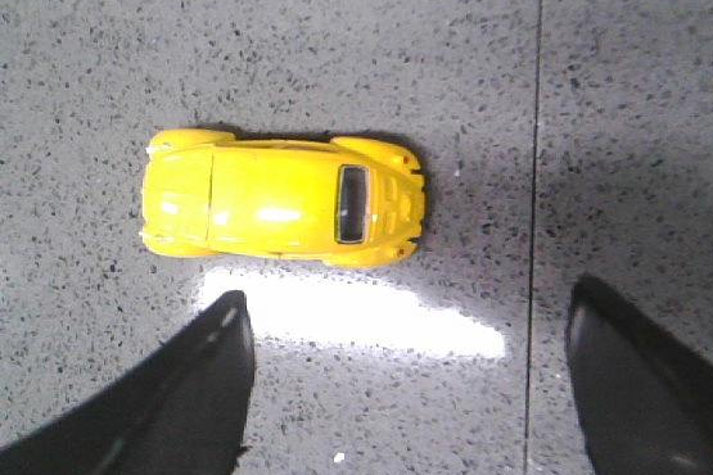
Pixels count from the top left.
With 67mm more along my pointing direction, would I still be short of the yellow beetle?
yes
How far to the side of the end effector does the yellow beetle lie?
44mm to the left
